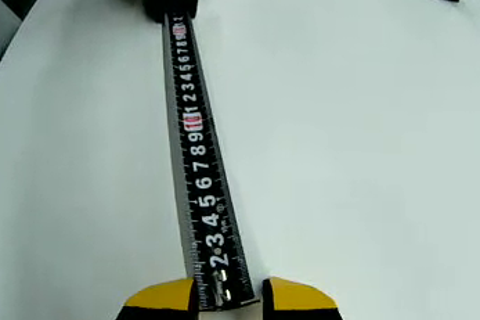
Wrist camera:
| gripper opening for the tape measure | 25 mm |
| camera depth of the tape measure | 130 mm |
